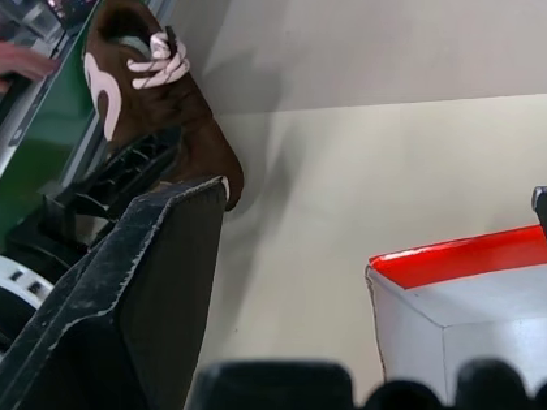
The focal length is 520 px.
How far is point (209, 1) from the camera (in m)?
0.47
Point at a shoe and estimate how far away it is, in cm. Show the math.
Position in the image: (143, 87)
Edges: (106, 133), (198, 90)
Size in pixels = √((198 - 106)² + (133 - 90)²) = 102 px
Physical size ≈ 5.9 cm
Distance = focal length · physical size / size in pixels = 520 · 5.9 / 102 = 30.1 cm
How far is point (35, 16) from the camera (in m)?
0.85
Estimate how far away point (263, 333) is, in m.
0.26
